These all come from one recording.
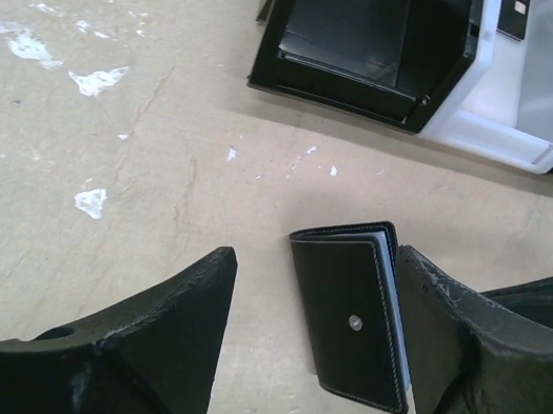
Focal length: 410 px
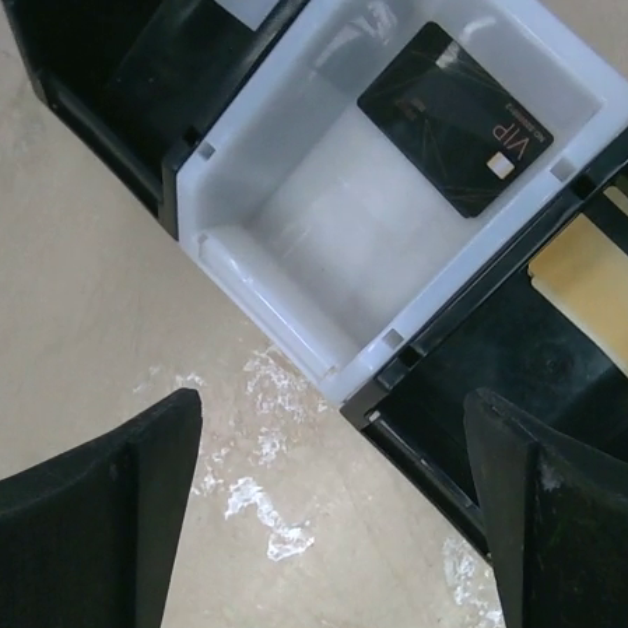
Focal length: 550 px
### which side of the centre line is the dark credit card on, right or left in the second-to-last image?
right

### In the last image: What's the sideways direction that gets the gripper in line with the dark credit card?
right

